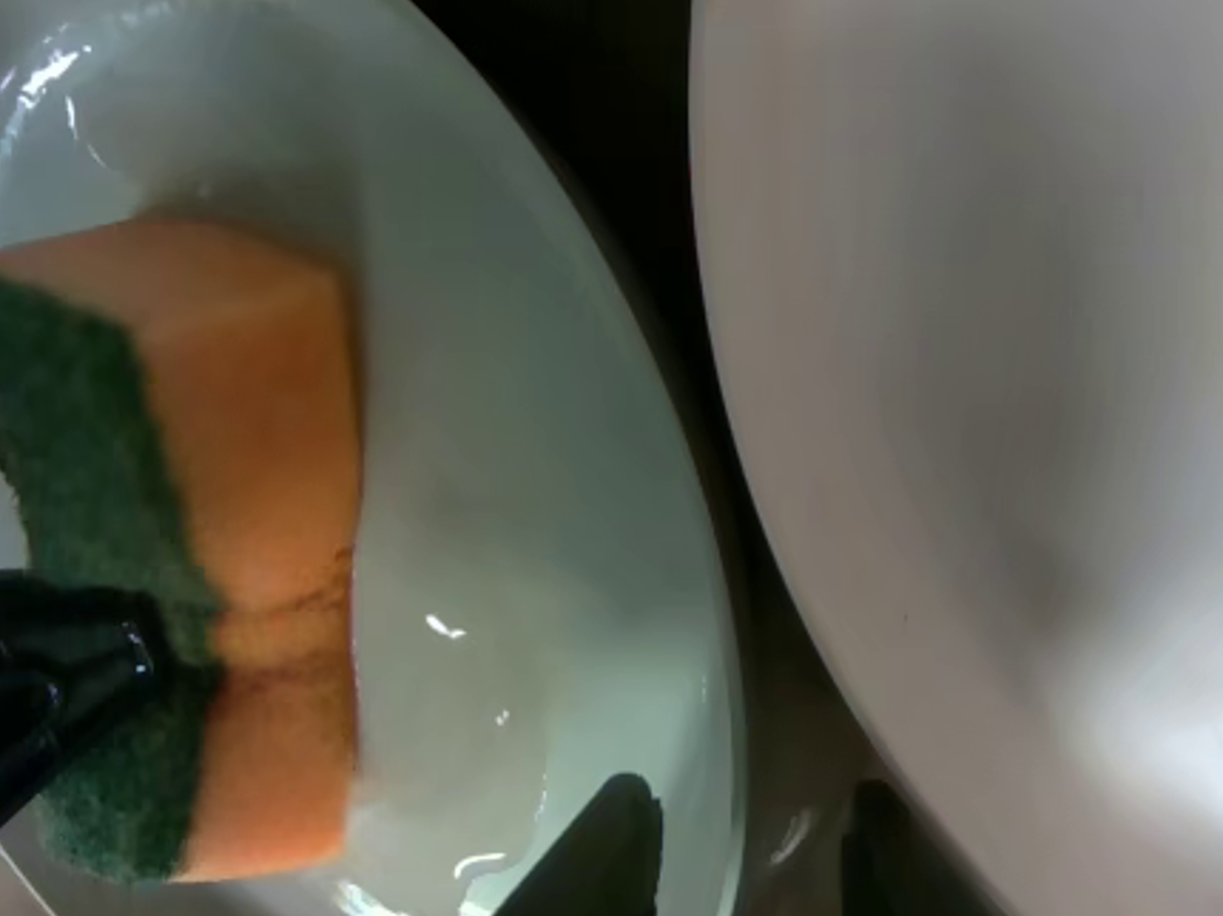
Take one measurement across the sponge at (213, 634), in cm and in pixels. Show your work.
Physical size: about 9.6 cm
Endpoints: (99, 230), (281, 870)
Size in pixels = sqrt((281 - 99)^2 + (870 - 230)^2) = 665 px
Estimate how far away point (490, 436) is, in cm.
12.1
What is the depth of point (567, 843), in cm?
7.6
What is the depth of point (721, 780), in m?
0.118
